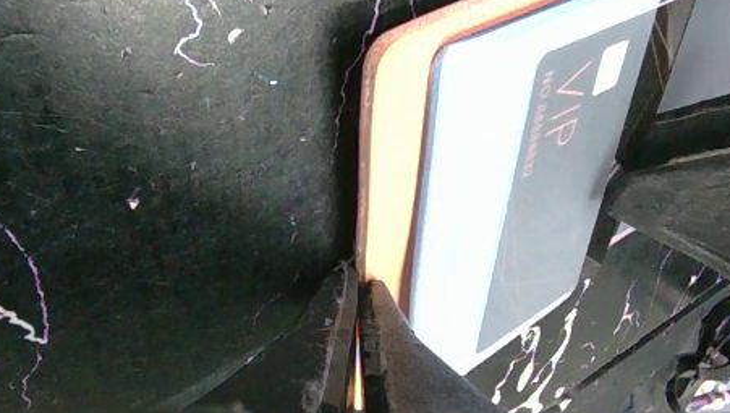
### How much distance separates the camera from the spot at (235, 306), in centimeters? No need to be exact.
13

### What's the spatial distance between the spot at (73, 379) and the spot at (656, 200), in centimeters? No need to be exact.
13

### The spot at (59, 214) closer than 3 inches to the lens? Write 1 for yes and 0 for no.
0

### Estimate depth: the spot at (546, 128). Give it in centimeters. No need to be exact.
15

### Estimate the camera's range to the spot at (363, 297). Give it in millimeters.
139

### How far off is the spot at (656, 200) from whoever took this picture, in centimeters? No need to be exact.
17

